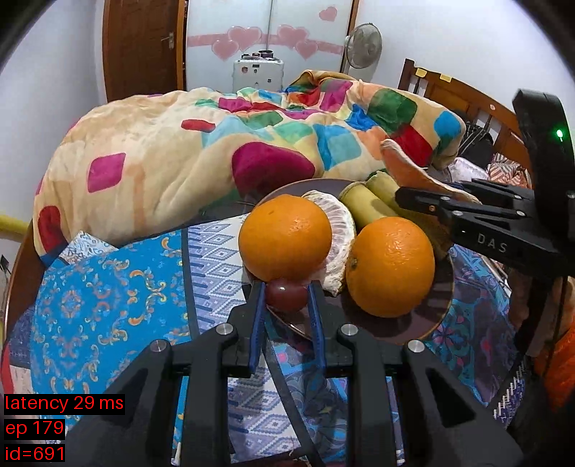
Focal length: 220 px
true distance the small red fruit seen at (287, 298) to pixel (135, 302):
13 centimetres.
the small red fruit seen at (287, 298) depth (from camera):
12 centimetres.
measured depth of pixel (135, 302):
14 centimetres.
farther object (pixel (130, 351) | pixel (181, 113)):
Pixel (181, 113).
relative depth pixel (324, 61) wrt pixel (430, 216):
143 centimetres.
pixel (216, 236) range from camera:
20 centimetres.
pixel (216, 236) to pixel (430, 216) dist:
19 centimetres.
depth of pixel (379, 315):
12 centimetres.
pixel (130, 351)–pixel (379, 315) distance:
18 centimetres.
